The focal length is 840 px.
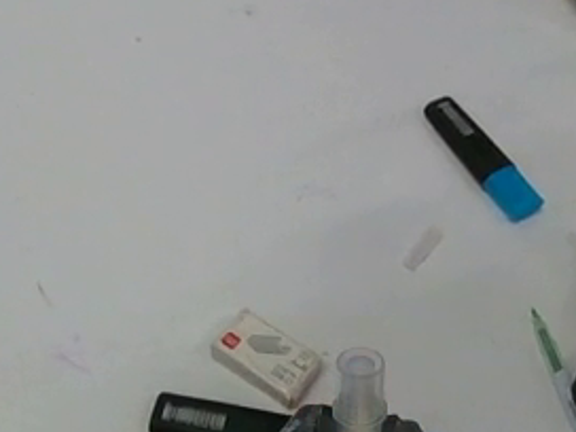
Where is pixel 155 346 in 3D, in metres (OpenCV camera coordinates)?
(-0.072, 0.072, 0.465)

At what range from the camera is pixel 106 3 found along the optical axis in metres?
0.625

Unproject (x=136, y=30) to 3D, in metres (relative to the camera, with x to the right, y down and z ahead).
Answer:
(-0.102, -0.125, 0.611)

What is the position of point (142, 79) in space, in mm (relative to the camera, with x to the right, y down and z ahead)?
(-94, -88, 585)

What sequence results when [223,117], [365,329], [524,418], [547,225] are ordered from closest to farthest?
[524,418], [365,329], [547,225], [223,117]

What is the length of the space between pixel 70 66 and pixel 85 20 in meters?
0.045

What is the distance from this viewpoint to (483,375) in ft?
1.520

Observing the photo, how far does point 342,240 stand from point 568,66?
24.3 cm

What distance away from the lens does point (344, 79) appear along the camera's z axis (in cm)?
59.7

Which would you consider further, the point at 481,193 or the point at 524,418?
the point at 481,193

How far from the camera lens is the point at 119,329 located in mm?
470

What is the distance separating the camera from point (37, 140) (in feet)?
1.794

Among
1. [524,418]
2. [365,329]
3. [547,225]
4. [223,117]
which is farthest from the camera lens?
[223,117]

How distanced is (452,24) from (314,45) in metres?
0.109

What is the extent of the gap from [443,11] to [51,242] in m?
0.338

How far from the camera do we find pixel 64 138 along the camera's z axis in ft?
1.802

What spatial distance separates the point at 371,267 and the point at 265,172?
0.095m

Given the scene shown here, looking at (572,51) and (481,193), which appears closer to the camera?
(481,193)

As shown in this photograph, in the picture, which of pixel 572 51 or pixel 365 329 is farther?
pixel 572 51

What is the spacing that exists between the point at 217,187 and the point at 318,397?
15.4cm

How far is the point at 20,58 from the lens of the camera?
589mm

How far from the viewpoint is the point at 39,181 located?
528 mm

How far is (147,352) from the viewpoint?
1.516 feet
